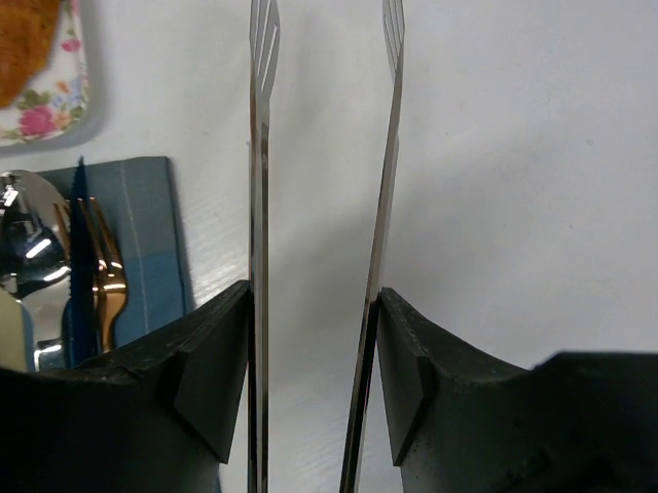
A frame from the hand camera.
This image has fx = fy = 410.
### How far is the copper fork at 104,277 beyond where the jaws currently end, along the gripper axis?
2.9 cm

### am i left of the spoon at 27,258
No

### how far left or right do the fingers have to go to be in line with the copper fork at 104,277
Left 10.2 cm

